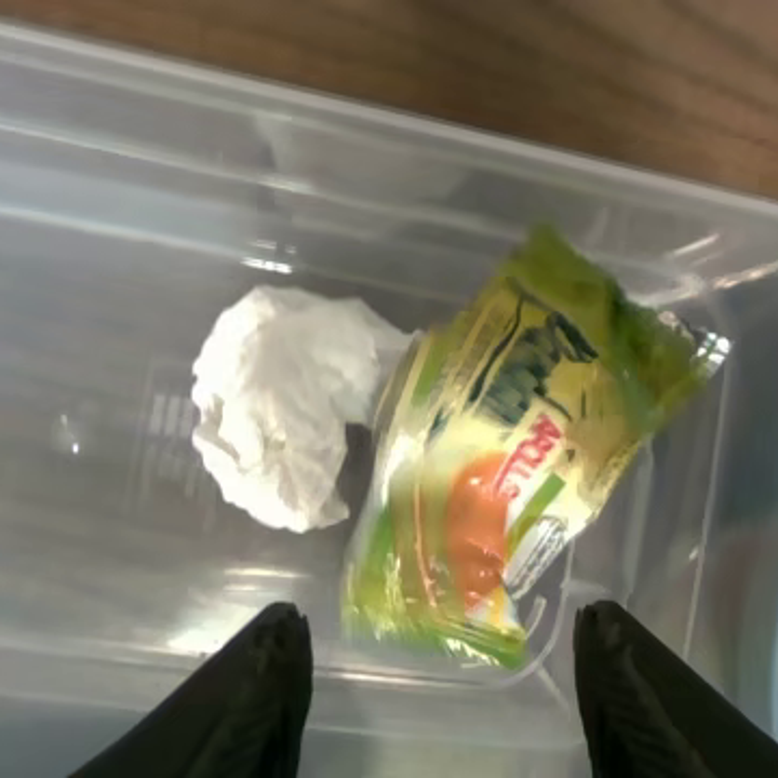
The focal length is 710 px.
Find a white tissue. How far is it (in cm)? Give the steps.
Position in the image: (303, 353)
Endpoints: (246, 508), (322, 298)
Span in pixels = sqrt((322 - 246)**2 + (508 - 298)**2) = 223 px
Real span ~ 5.4 cm
Depth = focal length * real span / span in pixels = 710 * 5.4 / 223 = 17.2 cm
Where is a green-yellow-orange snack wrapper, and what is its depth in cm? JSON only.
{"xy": [575, 359], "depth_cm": 15.5}
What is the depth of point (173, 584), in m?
0.20
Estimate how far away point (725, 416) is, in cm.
22.6
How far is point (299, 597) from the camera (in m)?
0.21
